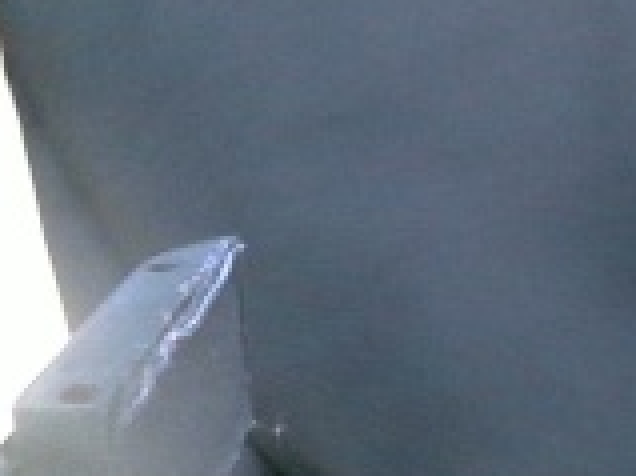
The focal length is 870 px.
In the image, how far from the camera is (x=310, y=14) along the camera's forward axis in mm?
202

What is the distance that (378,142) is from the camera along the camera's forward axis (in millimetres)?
185

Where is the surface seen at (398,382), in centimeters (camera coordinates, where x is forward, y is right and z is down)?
(16.1, 1.5, 2.7)

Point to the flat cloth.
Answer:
(498, 258)

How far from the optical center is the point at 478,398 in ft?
0.499

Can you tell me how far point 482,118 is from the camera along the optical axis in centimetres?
18.1

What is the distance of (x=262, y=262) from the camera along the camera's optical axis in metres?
0.184

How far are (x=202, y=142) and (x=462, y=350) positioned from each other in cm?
7.8

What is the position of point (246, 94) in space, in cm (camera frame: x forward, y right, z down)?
(19.9, -1.5, -3.2)

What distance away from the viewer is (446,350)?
0.160 m

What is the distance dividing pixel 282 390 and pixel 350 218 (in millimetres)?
37

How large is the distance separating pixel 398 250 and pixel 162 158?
6.3 cm

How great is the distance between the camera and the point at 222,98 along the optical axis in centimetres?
20.2

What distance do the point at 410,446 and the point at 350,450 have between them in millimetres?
12

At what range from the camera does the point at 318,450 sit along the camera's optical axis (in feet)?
0.532
